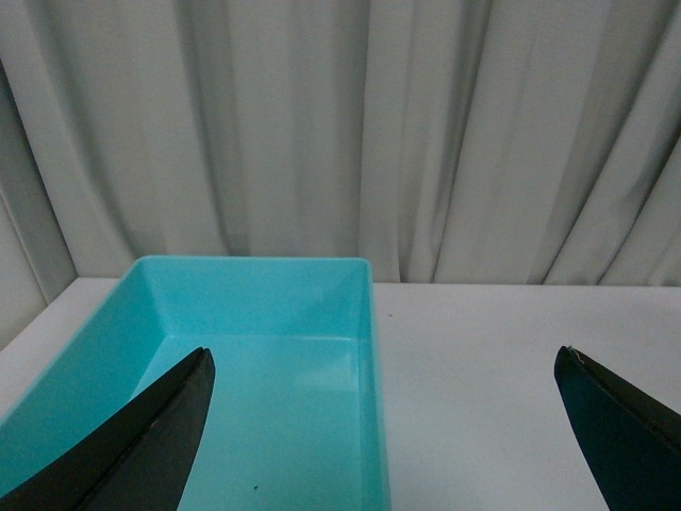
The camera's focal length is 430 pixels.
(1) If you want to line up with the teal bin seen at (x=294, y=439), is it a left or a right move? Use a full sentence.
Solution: To reach the teal bin, the hand has to go left.
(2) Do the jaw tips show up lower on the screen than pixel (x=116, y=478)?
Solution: No.
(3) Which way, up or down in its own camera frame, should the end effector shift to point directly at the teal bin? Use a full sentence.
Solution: Judging by the wrist camera, the tool tip reaches alignment with the teal bin by moving down.
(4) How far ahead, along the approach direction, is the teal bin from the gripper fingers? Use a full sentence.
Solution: The remaining forward travel before the fingers are even with the teal bin is 0.166 m.
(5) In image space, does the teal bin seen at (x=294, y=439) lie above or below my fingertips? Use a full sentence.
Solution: In the image, the teal bin seen at (x=294, y=439) is below the fingertips.
